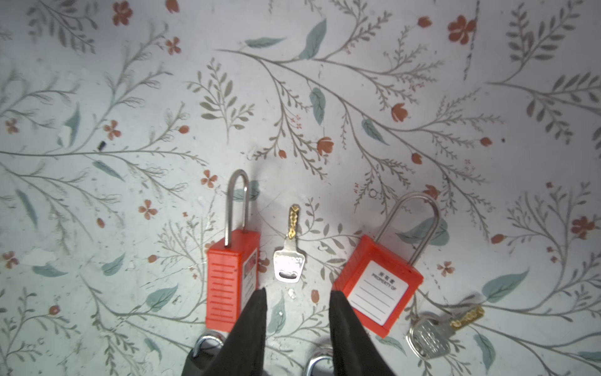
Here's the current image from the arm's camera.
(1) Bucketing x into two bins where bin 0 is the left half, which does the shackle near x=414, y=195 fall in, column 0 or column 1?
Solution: column 1
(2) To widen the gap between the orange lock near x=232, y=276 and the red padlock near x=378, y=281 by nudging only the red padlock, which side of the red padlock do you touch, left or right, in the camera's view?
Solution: left
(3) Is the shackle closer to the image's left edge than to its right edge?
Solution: no
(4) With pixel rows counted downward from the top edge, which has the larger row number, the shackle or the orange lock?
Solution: the orange lock
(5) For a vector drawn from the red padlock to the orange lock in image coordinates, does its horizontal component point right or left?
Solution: left
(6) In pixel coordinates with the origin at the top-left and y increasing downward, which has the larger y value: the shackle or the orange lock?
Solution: the orange lock
